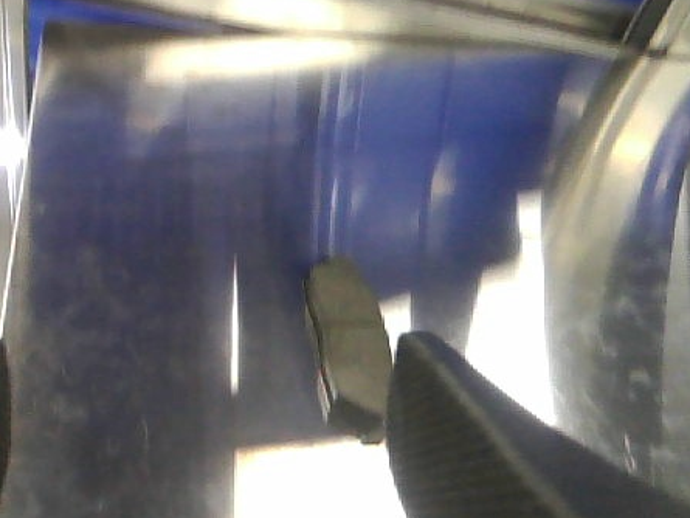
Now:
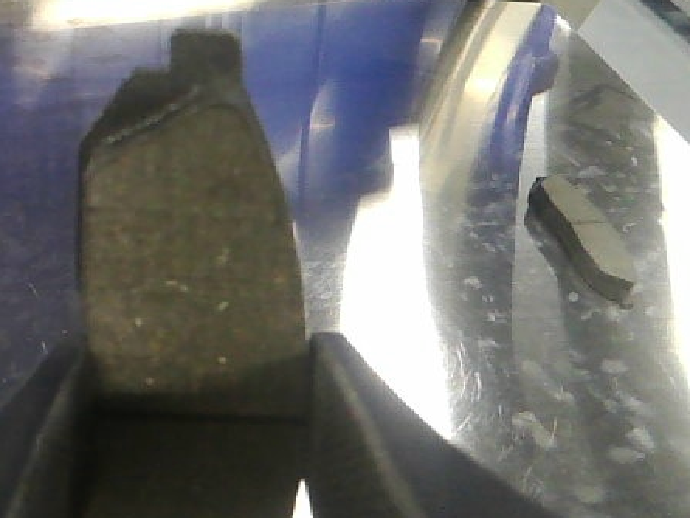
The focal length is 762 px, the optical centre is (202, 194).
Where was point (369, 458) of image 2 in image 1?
on the gripper
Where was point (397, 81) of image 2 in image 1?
[536, 144]
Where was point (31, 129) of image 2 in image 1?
[140, 182]
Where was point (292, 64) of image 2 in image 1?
[417, 122]
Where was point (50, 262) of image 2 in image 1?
[153, 326]
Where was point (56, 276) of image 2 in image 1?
[158, 342]
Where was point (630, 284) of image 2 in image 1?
out of view
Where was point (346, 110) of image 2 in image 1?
[478, 174]
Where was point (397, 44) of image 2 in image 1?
[535, 104]
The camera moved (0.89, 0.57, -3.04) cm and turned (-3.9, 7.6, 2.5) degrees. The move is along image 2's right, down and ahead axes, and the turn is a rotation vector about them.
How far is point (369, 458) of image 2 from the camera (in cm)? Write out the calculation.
Same point in image 1: it moves with the camera, so can't triangulate
Depth ≈ 8.5 cm
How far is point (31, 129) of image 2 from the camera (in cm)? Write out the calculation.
Same point in image 1: (140, 182)
Lens distortion: small
With the camera's turn undone = (140, 182) rotated by (3.9, -7.6, -2.5) degrees = (35, 134)
Disparity in y = 134 − 129 = 5 px, too small to triangulate
Depth ≈ 50.0 cm
